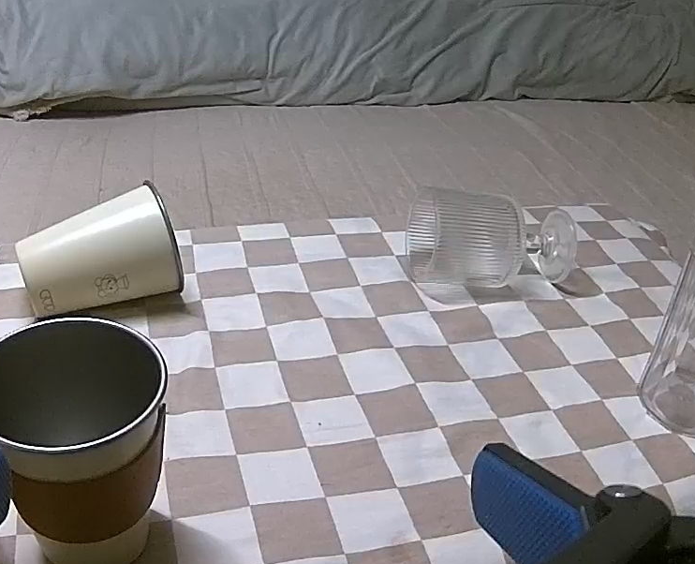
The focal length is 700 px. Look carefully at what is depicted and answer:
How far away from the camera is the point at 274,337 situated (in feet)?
1.530

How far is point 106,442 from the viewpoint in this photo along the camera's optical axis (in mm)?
239

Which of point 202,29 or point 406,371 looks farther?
point 202,29

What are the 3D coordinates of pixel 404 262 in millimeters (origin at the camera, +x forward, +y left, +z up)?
(566, -46, 15)

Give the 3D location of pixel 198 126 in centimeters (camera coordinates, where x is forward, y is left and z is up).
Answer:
(102.5, 22.3, 23.8)

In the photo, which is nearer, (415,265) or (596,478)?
(596,478)

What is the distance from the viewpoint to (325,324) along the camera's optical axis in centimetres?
48.6

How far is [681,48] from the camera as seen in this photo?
1304 millimetres

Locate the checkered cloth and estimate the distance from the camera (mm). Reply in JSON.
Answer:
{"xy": [337, 399], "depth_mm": 422}

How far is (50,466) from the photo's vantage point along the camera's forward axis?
9.25 inches

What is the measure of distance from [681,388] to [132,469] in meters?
0.338

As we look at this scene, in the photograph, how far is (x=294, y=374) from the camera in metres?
0.438

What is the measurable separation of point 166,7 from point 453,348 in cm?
80.8

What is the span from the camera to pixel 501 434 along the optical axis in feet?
1.336

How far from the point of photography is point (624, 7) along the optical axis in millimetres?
1341

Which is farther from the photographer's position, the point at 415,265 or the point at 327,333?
the point at 415,265

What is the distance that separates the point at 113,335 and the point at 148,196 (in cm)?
18.7

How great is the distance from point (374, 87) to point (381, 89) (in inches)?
0.53
